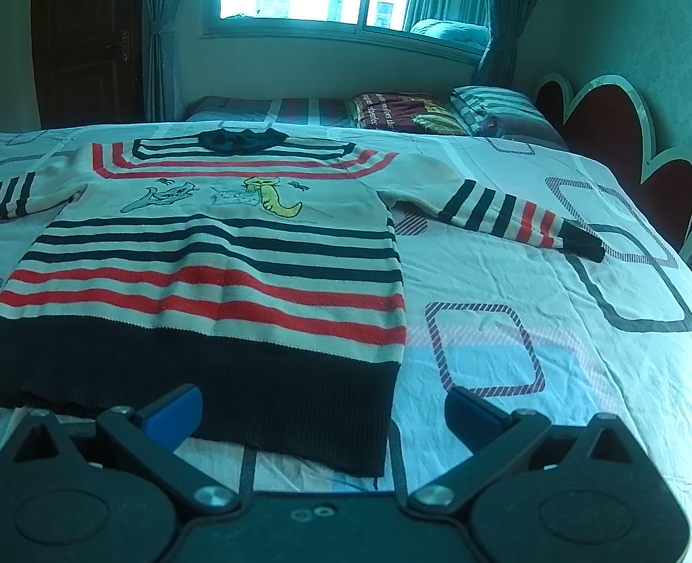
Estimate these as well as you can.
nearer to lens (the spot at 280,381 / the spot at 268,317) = spot at 280,381
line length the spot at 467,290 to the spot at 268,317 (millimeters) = 213
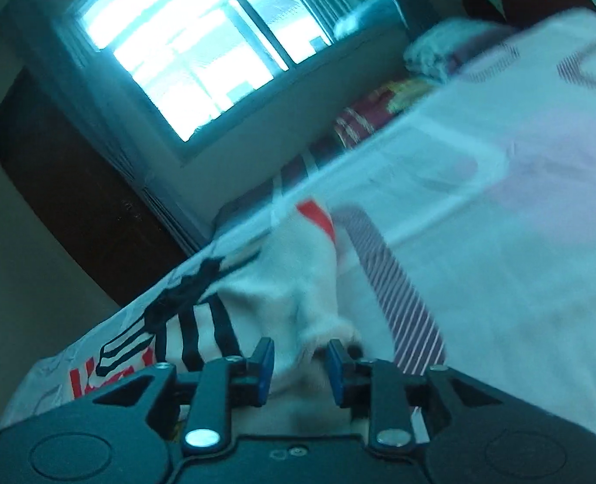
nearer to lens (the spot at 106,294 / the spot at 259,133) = spot at 259,133
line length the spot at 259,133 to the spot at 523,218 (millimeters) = 1805
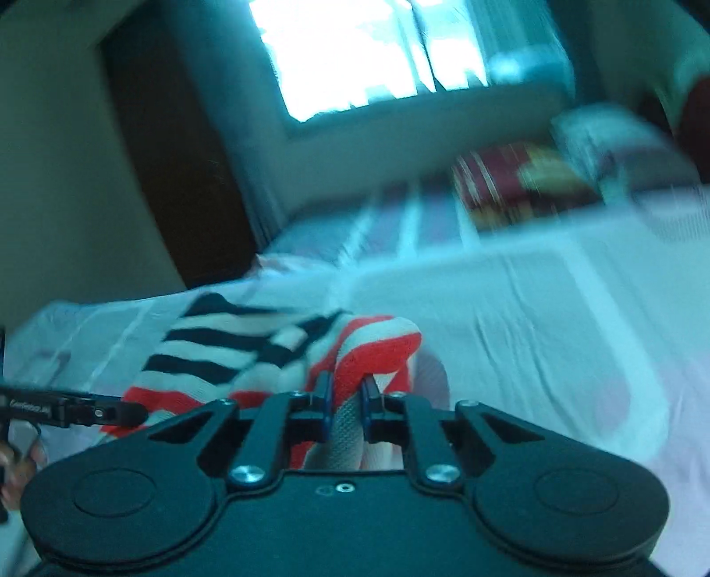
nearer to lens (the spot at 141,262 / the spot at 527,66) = spot at 527,66
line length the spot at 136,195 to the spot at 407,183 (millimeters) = 1964
